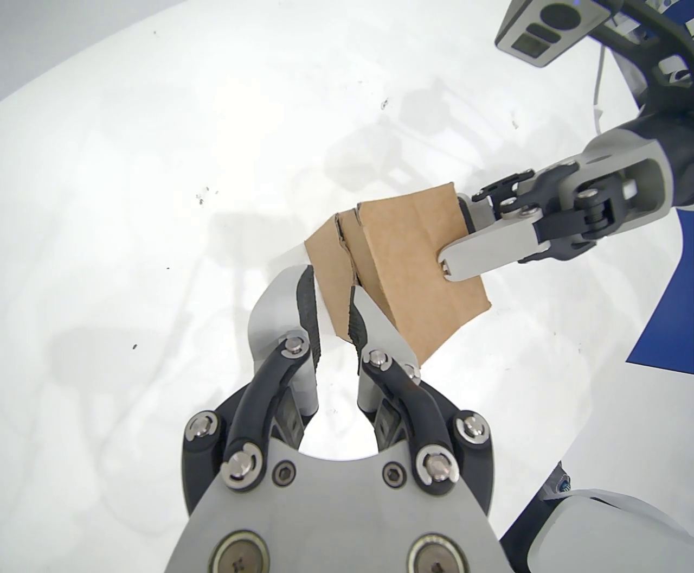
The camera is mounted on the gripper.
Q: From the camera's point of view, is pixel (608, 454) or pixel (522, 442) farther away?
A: pixel (608, 454)
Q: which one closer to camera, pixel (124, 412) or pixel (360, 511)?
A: pixel (360, 511)
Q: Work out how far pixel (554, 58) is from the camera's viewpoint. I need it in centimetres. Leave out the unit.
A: 12.8
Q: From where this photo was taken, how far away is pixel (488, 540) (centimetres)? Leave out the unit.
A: 5.0
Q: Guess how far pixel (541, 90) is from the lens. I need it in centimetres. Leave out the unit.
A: 28.7
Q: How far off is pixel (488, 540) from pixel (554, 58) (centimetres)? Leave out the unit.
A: 21.6
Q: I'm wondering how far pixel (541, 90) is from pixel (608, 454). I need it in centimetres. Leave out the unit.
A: 206.9
